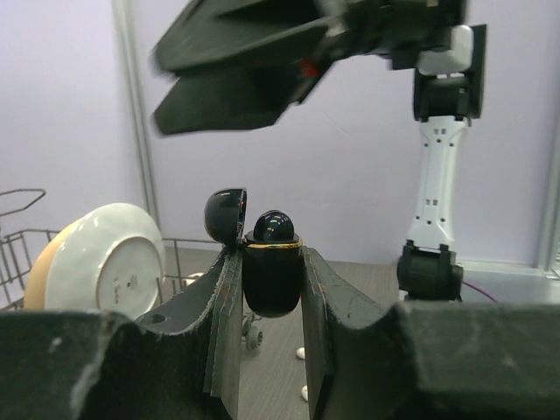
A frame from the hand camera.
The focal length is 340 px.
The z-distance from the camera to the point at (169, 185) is 1005 millimetres.
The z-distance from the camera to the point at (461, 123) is 473 millimetres.
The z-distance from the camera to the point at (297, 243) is 124 millimetres.
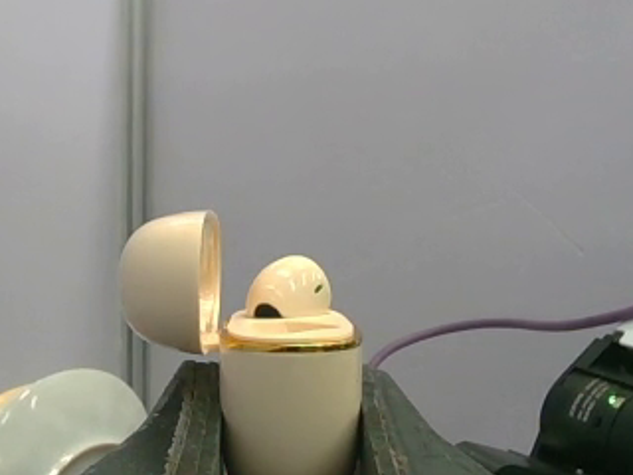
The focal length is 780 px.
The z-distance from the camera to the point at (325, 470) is 115 millimetres.
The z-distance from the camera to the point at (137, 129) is 1045 millimetres.
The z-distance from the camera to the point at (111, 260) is 1054 millimetres.
